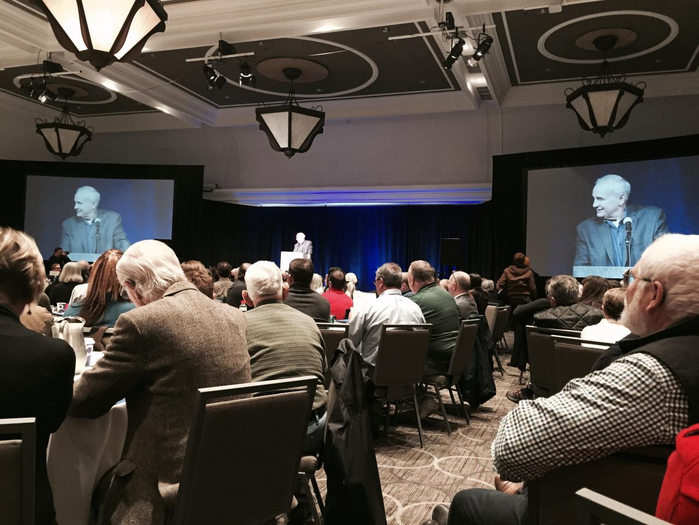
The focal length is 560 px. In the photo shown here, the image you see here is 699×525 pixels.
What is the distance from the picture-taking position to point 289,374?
2.45 m

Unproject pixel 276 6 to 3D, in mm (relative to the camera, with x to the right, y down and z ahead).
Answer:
(-805, -2803, 6188)

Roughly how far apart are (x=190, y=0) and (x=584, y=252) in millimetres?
6622

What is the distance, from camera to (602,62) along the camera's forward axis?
26.7 feet

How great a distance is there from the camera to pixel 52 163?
11.4 metres

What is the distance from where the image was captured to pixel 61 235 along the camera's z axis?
37.7ft

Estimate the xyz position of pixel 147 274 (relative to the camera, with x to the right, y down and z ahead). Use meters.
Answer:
(-0.74, 0.04, 2.06)

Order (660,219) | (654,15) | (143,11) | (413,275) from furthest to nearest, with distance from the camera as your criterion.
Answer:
1. (660,219)
2. (654,15)
3. (413,275)
4. (143,11)

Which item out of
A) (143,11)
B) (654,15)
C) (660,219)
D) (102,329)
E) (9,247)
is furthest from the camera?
(660,219)

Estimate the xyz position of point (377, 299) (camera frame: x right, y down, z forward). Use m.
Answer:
(0.20, 0.27, 4.12)

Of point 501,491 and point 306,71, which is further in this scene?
point 306,71

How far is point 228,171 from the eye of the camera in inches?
474

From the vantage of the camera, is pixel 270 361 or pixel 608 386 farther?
pixel 270 361

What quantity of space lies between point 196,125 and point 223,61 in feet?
14.6

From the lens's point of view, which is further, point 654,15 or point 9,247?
point 654,15

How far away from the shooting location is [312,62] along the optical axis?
832 centimetres

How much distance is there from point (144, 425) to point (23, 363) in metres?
0.43

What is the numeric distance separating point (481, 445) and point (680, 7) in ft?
18.5

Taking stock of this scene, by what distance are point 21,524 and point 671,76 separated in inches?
383

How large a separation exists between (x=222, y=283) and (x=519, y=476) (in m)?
5.04

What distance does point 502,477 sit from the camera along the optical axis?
1462 mm

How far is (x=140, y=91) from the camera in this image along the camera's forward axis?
905cm

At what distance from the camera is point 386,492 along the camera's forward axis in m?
3.18
